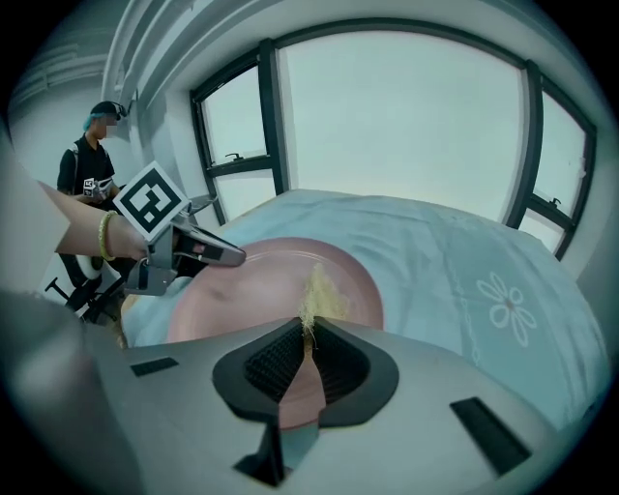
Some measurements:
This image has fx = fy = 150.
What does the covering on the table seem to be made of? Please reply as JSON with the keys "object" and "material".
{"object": "table covering", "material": "fabric"}

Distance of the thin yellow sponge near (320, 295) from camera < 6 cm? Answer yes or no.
No

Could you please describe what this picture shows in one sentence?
A fisheye view from a gripper shows its jaws at a pale yellow piece of material over a pink plate on a light blue cloth, with a second gripper at the left, large windows behind and someone in dark clothes in the background.

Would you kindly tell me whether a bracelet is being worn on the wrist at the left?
Yes, there is a bracelet on that wrist.

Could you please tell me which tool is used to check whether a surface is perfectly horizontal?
A spirit level.

